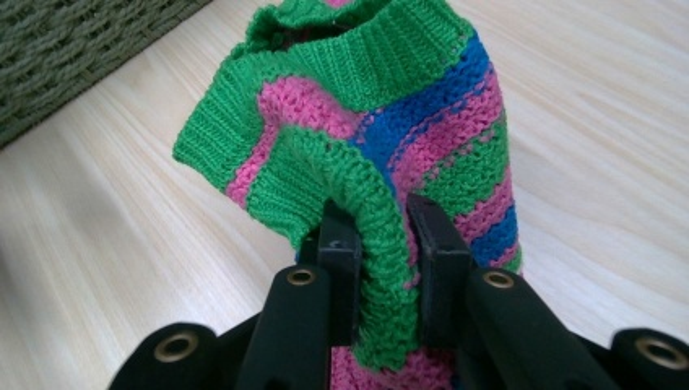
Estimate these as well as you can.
the spot at x=420, y=244 depth value (inches) = 3
depth at the spot at x=195, y=215 (inches) = 8
measured depth of the spot at x=384, y=202 (inches) = 3
distance camera to the spot at x=590, y=57 (inches) = 8
viewer distance to the spot at x=329, y=173 (inches) = 3
viewer distance to the spot at x=351, y=145 (inches) = 3
range to the spot at x=18, y=280 (inches) = 8
